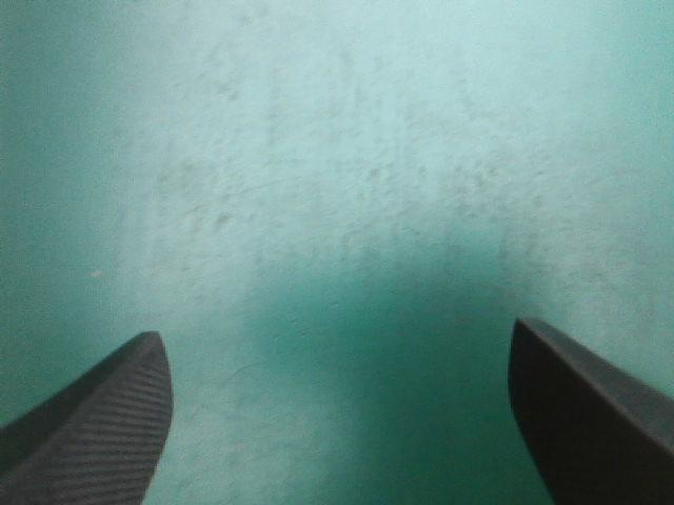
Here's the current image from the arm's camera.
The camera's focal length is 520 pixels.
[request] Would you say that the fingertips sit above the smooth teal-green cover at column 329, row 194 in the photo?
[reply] no
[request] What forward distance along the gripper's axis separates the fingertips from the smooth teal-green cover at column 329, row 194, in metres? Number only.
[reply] 0.226
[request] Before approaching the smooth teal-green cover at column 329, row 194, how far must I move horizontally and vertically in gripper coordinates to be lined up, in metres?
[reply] left: 0.002, down: 0.029
